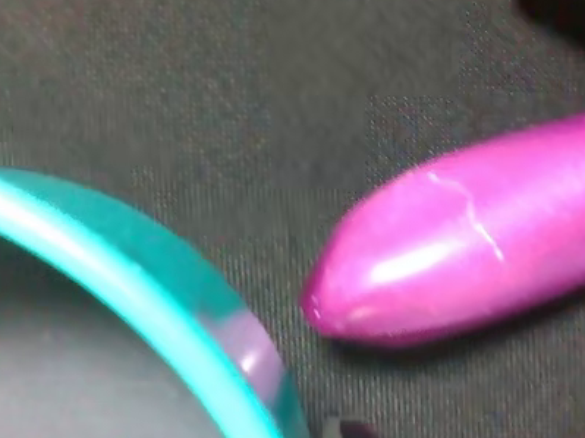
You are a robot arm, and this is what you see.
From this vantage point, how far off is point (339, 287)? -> 24.1 cm.
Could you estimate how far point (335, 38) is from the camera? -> 28.6 cm.
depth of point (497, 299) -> 24.3 cm.
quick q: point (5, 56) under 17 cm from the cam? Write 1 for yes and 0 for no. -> 0
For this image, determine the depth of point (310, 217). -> 28.9 cm.
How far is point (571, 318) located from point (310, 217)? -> 9.0 cm.
